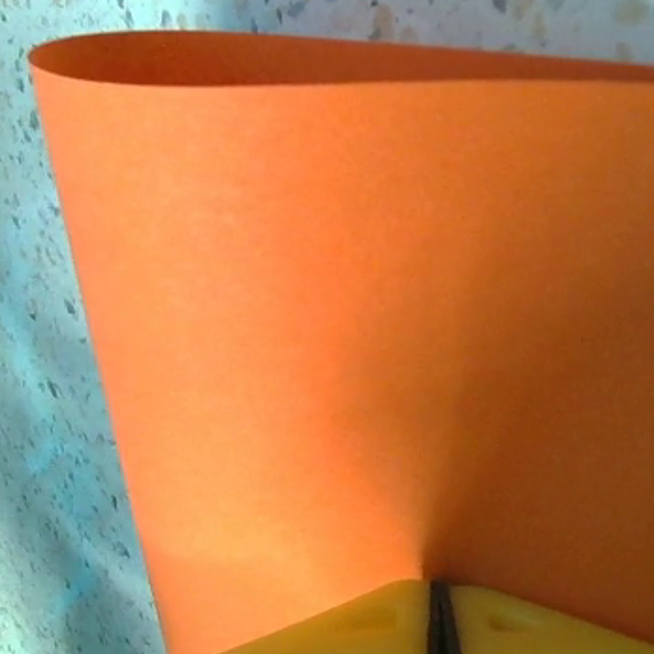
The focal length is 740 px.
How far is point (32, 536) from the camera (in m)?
0.20
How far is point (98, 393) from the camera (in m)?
0.15
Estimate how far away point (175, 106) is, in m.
0.08
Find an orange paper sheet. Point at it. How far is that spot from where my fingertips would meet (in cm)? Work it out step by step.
Where the fingertips would meet: pixel (446, 617), depth ≈ 9.3 cm
Orange paper sheet: pixel (551, 331), depth ≈ 6.9 cm
Ahead = object depth - fingertip depth = 6.9 - 9.3 = -2.4 cm
Right of the fingertips ≈ 1.0 cm
Down from the fingertips ≈ -3.6 cm
Total distance = √(ahead² + right² + down²) = √((-2.4)² + 1.0² + (-3.6)²) = 4.4 cm
